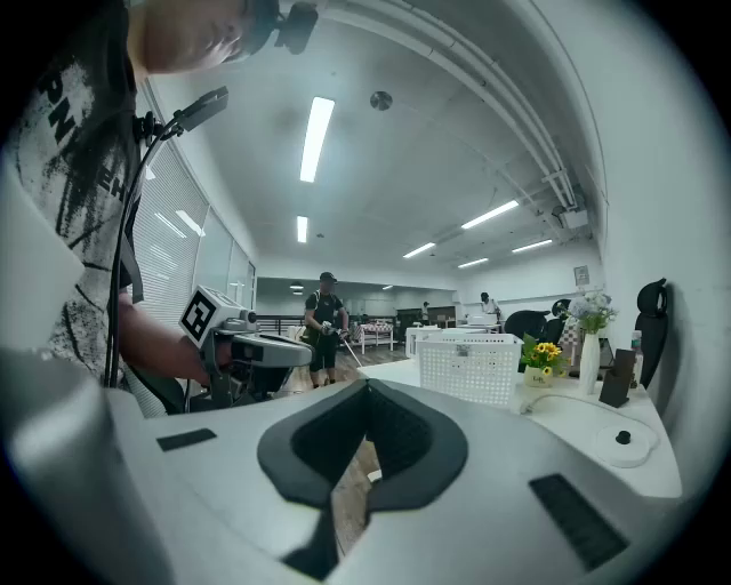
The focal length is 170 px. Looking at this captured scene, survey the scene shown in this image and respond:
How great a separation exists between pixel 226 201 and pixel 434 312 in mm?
6366

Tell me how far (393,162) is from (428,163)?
2.122 feet

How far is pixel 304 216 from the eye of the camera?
301.7 cm

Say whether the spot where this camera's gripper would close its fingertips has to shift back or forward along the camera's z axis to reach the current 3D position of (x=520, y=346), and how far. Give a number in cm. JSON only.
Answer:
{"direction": "forward", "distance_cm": 28.8}

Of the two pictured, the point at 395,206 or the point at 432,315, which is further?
the point at 432,315

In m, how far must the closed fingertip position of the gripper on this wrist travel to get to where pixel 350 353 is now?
4.74

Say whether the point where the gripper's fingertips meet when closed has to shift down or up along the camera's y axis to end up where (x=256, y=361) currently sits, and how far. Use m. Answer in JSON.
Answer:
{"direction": "down", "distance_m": 0.030}

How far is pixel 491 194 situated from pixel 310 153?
3.83 metres

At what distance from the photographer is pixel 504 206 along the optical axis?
7.751ft

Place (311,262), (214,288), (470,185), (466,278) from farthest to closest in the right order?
(466,278)
(311,262)
(470,185)
(214,288)

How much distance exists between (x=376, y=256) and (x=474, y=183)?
151.18 inches

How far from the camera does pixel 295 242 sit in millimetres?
5171

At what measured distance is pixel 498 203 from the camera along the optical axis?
3353 millimetres

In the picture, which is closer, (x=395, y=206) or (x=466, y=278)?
(x=395, y=206)

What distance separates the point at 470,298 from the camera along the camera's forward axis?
20.714 ft

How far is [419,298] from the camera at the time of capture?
6.58 m

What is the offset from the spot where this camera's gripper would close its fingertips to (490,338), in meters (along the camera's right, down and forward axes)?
(0.538, 0.142, 0.532)

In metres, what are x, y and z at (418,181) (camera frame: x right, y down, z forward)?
(1.046, -2.272, 3.066)

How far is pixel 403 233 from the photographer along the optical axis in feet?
17.23

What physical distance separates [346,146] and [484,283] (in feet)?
20.90

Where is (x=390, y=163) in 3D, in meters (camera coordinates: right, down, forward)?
(0.419, -2.337, 2.684)

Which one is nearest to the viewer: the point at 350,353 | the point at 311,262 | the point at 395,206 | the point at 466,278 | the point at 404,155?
the point at 404,155

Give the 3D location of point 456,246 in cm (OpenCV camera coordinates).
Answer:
(323.1, -170.4, 573.5)

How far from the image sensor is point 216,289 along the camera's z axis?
2100 millimetres

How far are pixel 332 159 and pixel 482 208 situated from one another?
12.158 feet

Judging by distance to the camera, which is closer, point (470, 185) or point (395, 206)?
point (470, 185)

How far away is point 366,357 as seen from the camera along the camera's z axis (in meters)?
4.27
